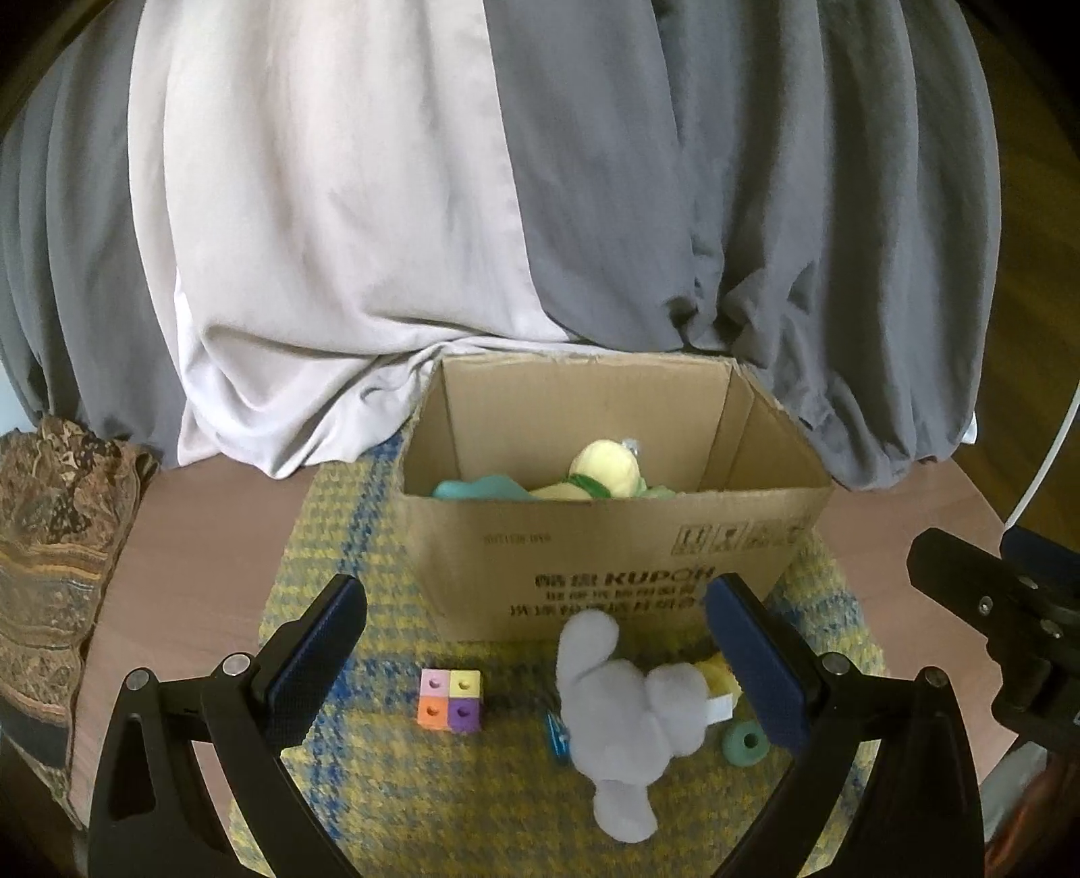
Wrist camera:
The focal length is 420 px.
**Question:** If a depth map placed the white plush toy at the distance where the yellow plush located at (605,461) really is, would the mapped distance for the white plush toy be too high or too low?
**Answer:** too high

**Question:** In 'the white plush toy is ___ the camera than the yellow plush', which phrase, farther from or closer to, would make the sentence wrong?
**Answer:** farther from

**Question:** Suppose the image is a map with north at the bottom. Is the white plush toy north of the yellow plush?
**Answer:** yes

